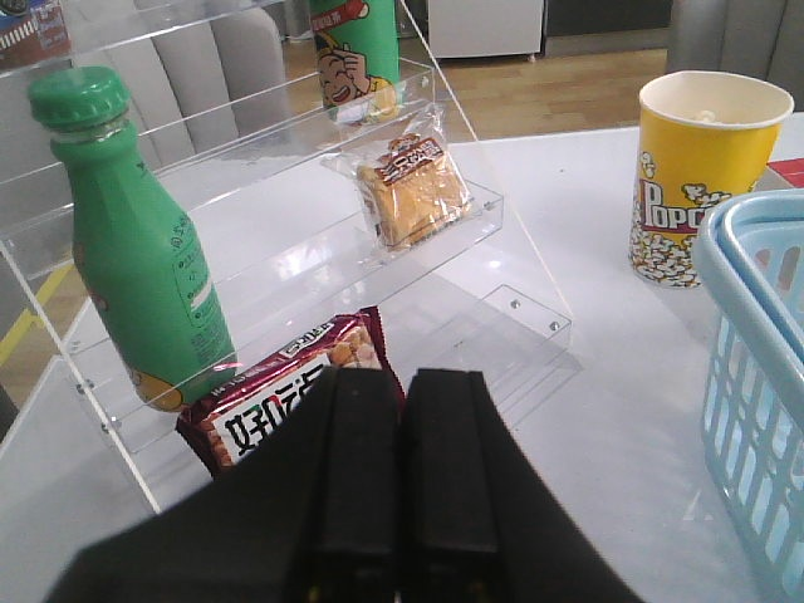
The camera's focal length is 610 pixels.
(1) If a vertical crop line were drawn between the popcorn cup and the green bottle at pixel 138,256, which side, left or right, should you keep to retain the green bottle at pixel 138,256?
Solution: left
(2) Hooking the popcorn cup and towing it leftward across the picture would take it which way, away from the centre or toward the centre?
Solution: toward the centre
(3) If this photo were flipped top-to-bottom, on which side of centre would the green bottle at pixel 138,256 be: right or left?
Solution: left
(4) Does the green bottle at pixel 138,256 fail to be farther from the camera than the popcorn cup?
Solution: yes
